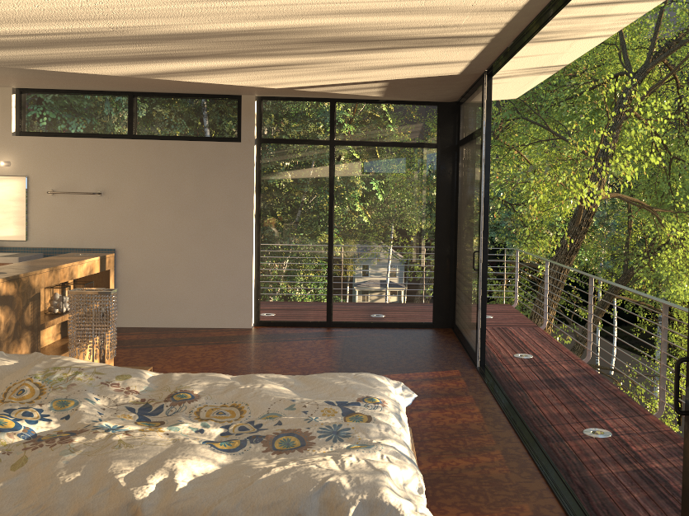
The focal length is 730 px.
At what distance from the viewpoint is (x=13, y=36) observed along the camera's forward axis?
3299mm

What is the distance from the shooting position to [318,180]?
7.94m

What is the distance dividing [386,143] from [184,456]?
589cm

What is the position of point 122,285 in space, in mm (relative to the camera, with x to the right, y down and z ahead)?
(-2313, 283, 7995)

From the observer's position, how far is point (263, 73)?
485cm

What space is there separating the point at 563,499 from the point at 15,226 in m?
6.50

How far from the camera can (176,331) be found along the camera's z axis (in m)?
7.78

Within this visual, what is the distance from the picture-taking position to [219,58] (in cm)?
423

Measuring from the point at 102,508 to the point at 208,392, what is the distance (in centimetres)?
105

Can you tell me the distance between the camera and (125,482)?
2.21 m

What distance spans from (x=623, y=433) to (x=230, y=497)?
10.1ft

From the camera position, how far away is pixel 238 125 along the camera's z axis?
7.89 m

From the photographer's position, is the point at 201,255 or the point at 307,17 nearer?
the point at 307,17

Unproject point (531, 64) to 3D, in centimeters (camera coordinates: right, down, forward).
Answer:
(155, -161, 586)

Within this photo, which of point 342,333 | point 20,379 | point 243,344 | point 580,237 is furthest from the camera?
point 580,237

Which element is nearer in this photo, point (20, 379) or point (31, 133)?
point (20, 379)

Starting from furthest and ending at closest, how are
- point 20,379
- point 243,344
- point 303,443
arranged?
point 243,344 > point 20,379 > point 303,443

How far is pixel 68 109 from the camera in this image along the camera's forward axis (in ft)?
26.1

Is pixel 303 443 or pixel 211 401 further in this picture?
pixel 211 401

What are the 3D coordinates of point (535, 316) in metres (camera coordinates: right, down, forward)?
(2.86, 0.89, 10.72)

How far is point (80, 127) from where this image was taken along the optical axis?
7957 mm

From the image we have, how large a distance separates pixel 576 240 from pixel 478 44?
22.5 feet

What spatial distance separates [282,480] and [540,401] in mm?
3338
